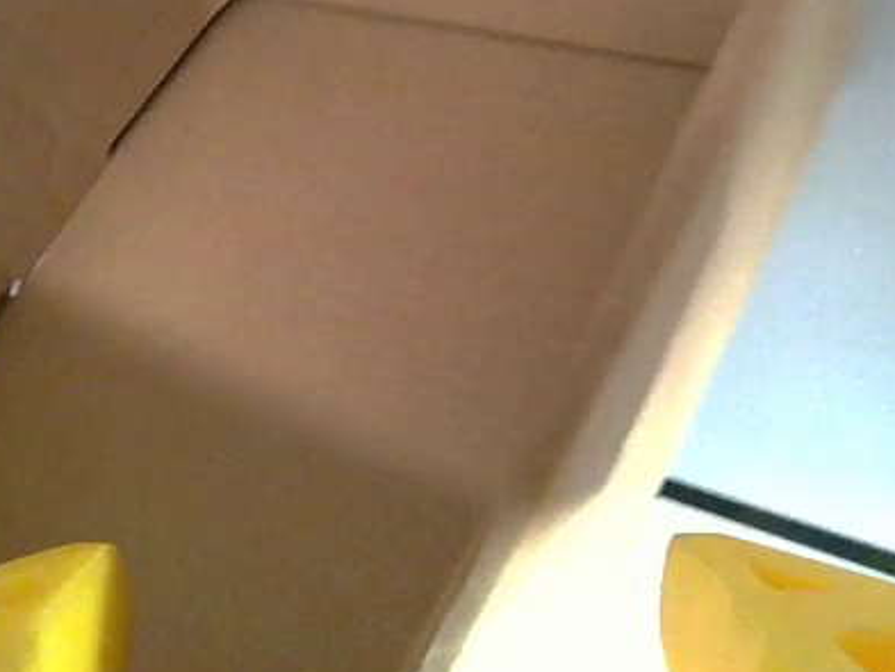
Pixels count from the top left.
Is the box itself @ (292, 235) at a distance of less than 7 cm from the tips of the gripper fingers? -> Nope.
